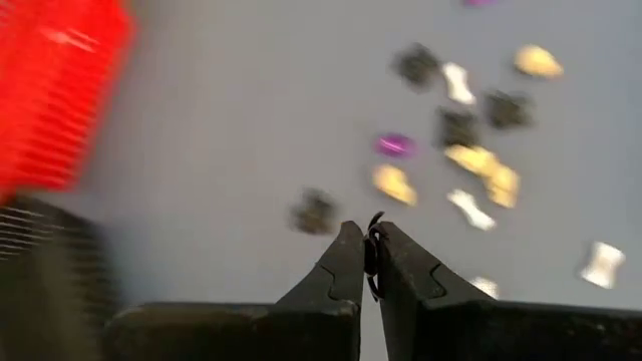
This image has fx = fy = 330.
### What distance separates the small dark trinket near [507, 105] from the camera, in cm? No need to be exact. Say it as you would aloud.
twenty-one centimetres

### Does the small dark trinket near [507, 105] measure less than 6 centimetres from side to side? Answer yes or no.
yes

